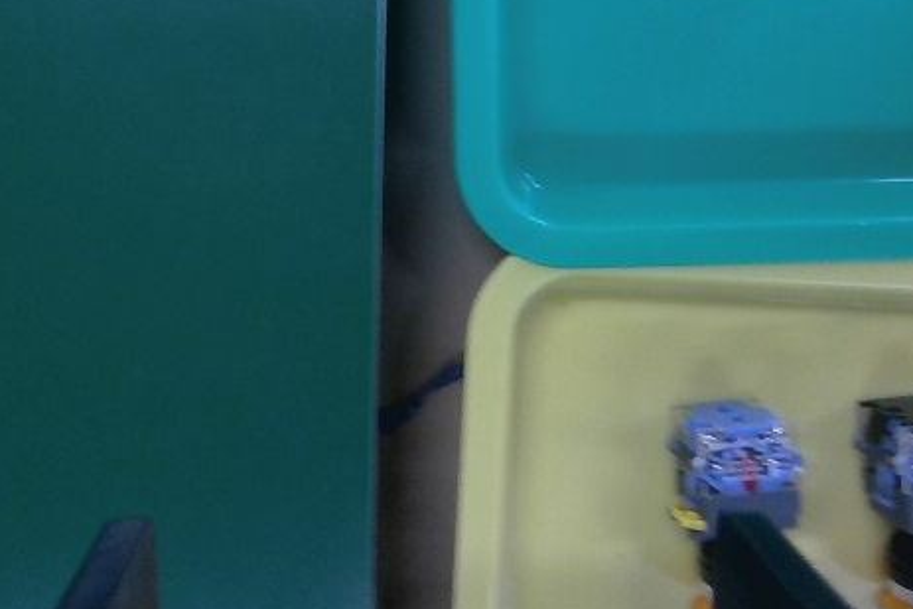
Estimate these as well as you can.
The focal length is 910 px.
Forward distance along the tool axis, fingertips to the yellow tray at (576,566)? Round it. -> 0.17 m
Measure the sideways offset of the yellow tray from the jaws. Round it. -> 0.07 m to the right
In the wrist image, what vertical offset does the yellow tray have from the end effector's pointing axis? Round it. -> 0.09 m down
